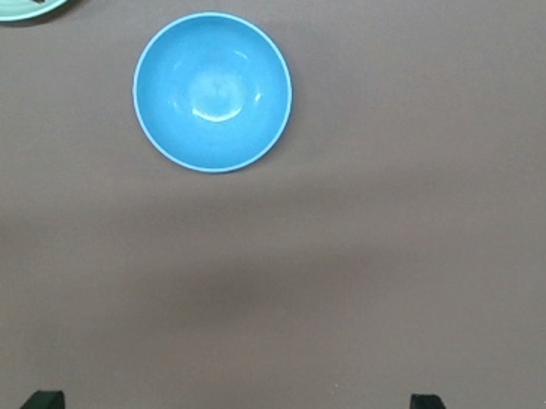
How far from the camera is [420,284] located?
593 millimetres

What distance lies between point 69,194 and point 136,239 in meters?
0.08

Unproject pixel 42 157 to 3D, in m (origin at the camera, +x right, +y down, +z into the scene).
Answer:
(-0.218, -0.045, 0.552)

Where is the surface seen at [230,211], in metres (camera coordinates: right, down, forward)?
(-0.041, 0.006, 0.570)

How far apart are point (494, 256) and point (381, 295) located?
121 millimetres

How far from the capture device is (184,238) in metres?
0.57

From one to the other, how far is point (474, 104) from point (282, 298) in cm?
26.7

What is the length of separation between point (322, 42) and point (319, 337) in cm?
29.4

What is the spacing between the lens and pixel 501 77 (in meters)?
0.55

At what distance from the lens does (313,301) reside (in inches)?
23.35

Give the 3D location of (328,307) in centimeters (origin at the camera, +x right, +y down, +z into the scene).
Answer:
(5.7, 10.4, 59.5)

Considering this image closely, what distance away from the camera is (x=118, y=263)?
0.58 metres

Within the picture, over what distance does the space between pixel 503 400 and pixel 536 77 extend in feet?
1.12

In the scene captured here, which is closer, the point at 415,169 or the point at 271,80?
the point at 271,80

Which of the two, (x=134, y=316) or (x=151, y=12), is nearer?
(x=151, y=12)

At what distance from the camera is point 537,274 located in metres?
0.59

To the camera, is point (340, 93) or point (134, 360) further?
point (134, 360)

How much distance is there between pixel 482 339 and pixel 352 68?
0.31 metres

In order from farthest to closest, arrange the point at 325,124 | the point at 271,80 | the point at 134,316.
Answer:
the point at 134,316 → the point at 325,124 → the point at 271,80

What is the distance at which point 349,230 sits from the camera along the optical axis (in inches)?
22.75

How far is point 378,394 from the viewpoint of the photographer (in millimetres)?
619

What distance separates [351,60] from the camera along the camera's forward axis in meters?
0.54

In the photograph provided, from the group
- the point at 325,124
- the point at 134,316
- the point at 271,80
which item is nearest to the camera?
the point at 271,80
